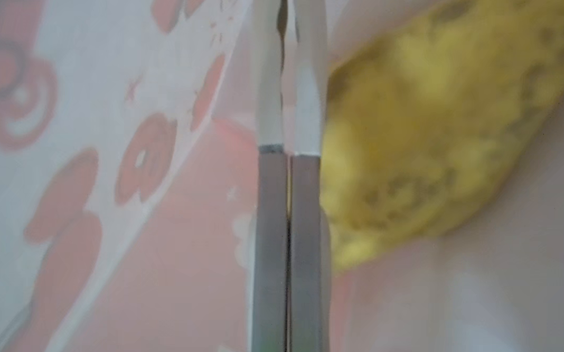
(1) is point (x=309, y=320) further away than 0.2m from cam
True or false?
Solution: False.
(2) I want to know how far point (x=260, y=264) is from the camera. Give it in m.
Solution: 0.086m.
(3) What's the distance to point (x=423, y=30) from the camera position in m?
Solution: 0.141m.
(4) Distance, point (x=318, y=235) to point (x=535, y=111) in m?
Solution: 0.097m.
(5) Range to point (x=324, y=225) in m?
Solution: 0.091m.
